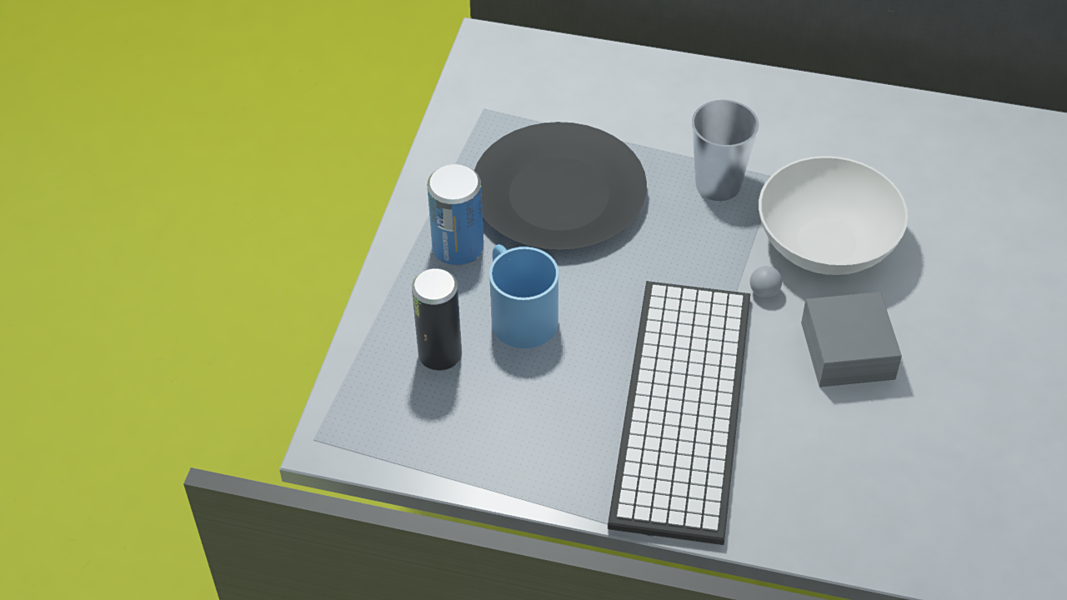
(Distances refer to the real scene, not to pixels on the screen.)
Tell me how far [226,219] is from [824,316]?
61.36 inches

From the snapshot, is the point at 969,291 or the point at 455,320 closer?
the point at 455,320

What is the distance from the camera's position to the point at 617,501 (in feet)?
6.077

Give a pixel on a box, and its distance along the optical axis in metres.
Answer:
(850, 339), 1.955 metres

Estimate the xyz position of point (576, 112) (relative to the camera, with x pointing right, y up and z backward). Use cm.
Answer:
(5.9, 25.8, -227.0)

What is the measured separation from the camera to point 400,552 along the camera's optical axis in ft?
5.335

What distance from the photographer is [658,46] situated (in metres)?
2.436

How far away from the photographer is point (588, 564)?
156.6cm

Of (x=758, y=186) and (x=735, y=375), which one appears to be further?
(x=758, y=186)

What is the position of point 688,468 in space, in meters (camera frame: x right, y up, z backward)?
(0.175, -0.191, -1.878)

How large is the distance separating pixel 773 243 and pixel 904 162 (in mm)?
275

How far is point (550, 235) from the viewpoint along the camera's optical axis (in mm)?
2113

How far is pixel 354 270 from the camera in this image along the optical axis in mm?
3122

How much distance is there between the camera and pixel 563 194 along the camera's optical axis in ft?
7.102

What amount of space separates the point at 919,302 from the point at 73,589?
145.9 cm

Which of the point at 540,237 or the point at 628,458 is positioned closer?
the point at 628,458

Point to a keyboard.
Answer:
(681, 414)

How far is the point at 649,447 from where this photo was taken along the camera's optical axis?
1.895 m

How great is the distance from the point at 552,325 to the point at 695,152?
308 mm
